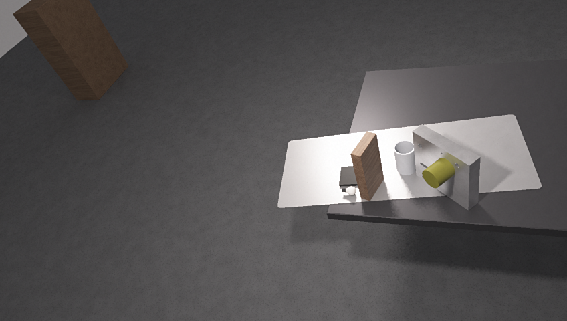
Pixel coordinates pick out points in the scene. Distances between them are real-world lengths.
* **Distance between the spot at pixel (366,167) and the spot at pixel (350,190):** 11.1 cm
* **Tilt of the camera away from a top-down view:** 48°
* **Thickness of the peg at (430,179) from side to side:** 5.1 cm
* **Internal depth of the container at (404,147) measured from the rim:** 7.7 cm
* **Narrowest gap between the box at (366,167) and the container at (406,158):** 4.2 cm
